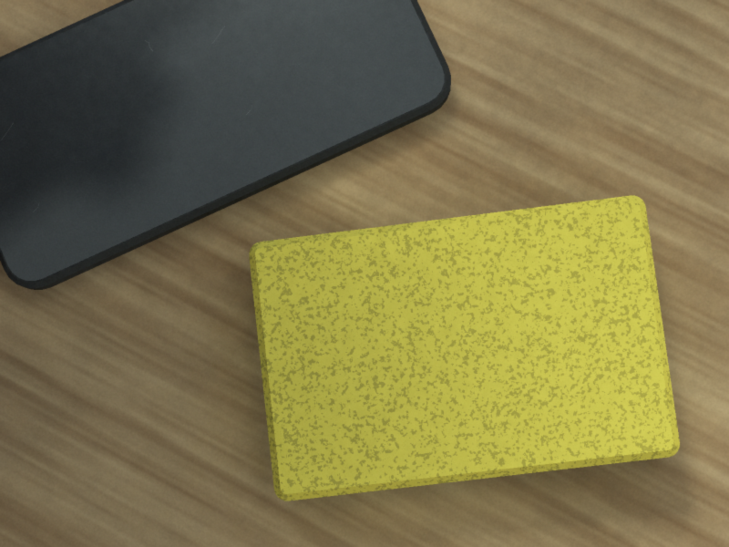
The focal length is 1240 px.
(1) At what distance from the camera does the sponge located at (462, 349) appear? Measure in cm. A rough figure will do. Just the number.
Solution: 33
(2) How far back from the lens is the spot at (676, 447)? Measure in cm. A rough figure will do. Just the number.
Solution: 33
(3) What's the 3D distance the spot at (326, 403) to the sponge located at (462, 349)? Measure in cm. A rough figure will do. Just the number.
Solution: 4
(4) For this image, determine the depth of the spot at (326, 340). Measure in cm. A rough figure will do. Just the number.
Solution: 34
(5) What's the z-distance of the spot at (483, 378) from the camera? Measure in cm. A rough figure will do. Just the number.
Solution: 33
(6) Camera-to-spot at (326, 403) range? Measure in cm. A rough figure will do. Just the number.
Solution: 34
(7) what depth is the spot at (300, 92) at
Measure in cm. A rough figure will do. Just the number.
Solution: 36
(8) Can you estimate how far the spot at (676, 447) is from the spot at (11, 20)? Measure in cm. A rough figure will do. Just the number.
Solution: 23
